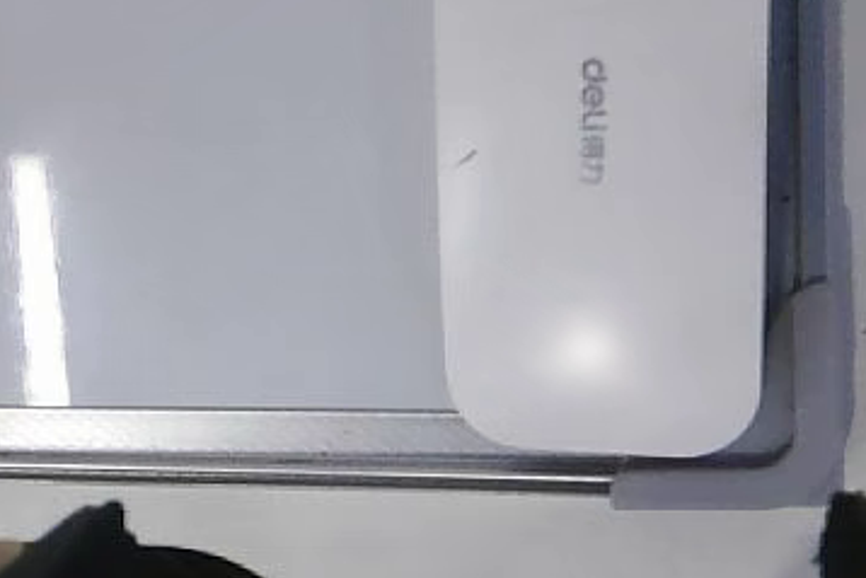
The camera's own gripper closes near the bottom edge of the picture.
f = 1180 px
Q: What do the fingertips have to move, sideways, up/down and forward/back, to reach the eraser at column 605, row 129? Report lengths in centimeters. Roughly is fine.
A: 3 to the right, 2 up, 11 forward
